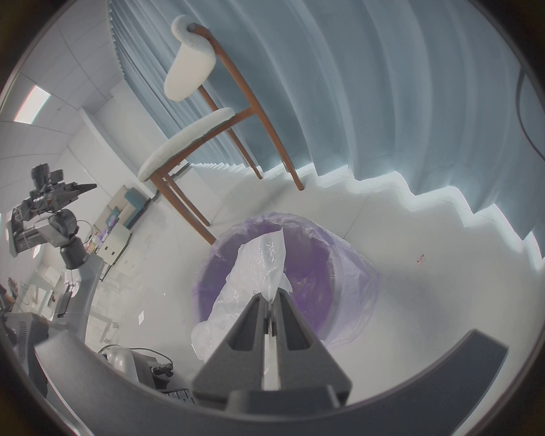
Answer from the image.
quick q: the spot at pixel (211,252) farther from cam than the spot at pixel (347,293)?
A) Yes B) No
A) Yes
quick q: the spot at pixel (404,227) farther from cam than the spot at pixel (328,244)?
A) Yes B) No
A) Yes
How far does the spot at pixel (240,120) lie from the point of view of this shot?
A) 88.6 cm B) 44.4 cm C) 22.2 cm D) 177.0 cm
B) 44.4 cm
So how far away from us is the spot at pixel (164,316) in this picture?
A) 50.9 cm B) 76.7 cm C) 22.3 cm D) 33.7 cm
A) 50.9 cm
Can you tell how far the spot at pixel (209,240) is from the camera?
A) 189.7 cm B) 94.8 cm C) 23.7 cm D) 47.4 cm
D) 47.4 cm
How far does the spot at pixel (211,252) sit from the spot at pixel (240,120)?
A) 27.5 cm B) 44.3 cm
B) 44.3 cm
